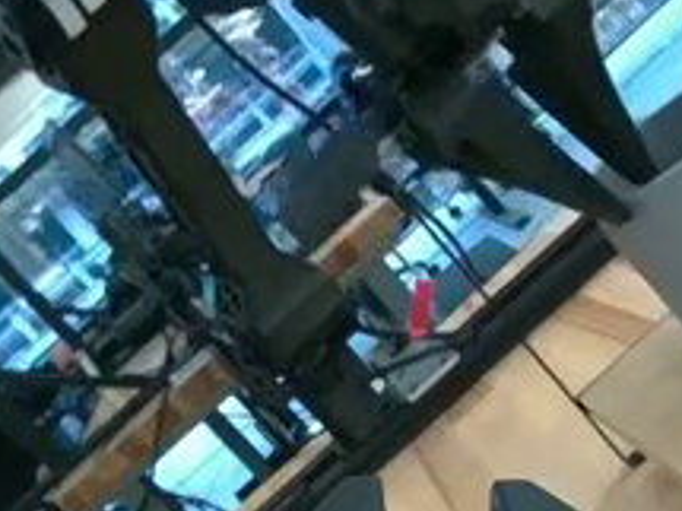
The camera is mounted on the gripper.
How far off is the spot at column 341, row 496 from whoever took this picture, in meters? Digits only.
0.098
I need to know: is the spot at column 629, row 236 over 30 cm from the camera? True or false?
True.
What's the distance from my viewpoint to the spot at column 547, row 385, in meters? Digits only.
0.659
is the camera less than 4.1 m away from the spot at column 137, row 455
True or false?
True.
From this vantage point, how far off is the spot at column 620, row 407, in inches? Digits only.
17.9
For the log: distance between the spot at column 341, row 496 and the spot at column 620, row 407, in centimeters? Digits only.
38.1
